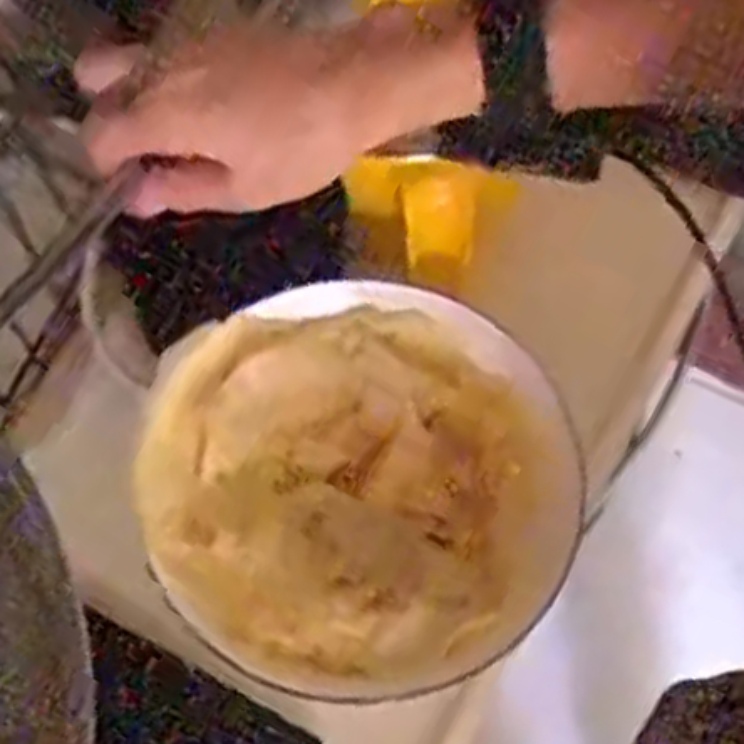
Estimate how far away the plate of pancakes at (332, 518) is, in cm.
55.5
